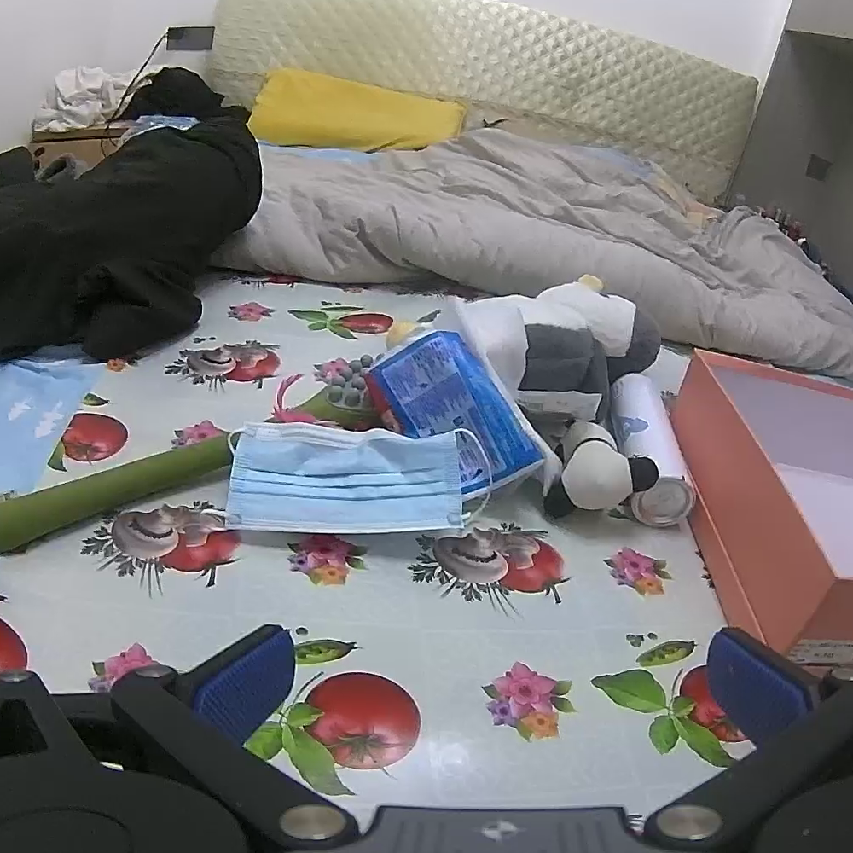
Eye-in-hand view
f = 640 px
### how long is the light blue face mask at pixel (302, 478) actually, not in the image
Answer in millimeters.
Around 182 mm long.

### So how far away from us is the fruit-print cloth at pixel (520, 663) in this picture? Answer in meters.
Around 0.431 m.

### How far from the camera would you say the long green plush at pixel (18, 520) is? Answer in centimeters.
Approximately 37.4 cm.

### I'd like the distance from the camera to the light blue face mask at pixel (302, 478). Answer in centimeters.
About 48.2 cm.

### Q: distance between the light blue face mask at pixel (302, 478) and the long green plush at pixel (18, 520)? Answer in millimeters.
That's roughly 233 mm.

